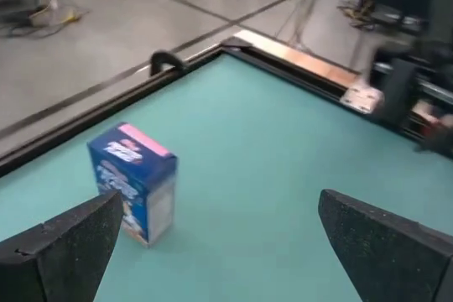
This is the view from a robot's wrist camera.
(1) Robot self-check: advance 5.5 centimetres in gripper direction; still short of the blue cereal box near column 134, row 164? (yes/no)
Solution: Yes
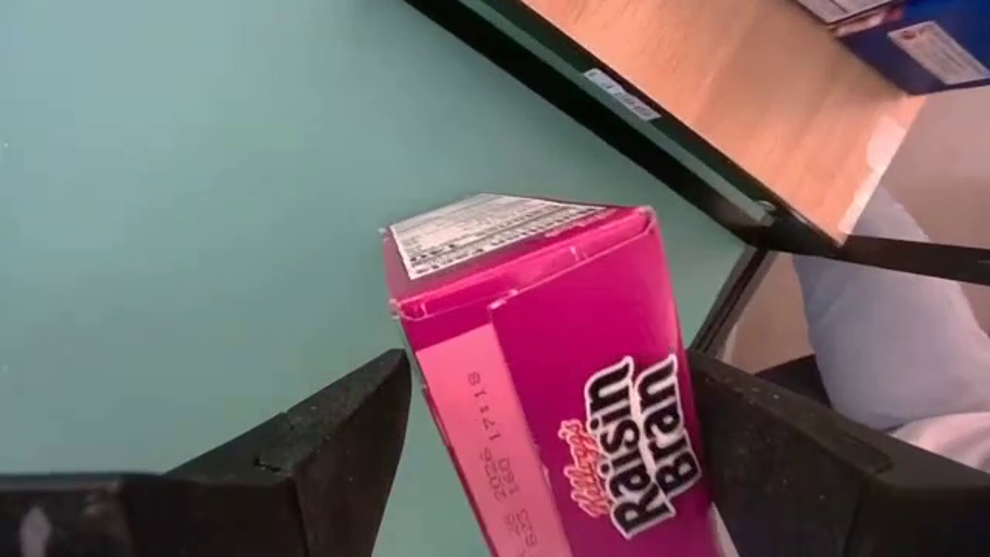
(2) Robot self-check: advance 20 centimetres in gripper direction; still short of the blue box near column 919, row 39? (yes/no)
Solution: No
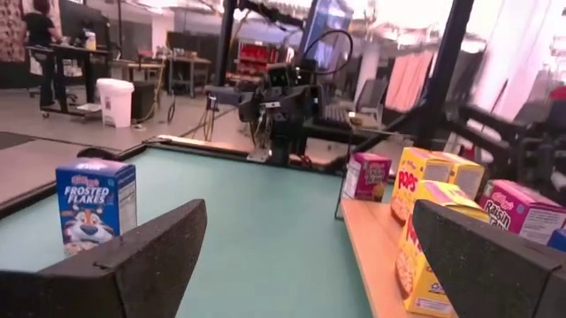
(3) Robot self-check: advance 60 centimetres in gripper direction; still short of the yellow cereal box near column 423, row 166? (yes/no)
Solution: No
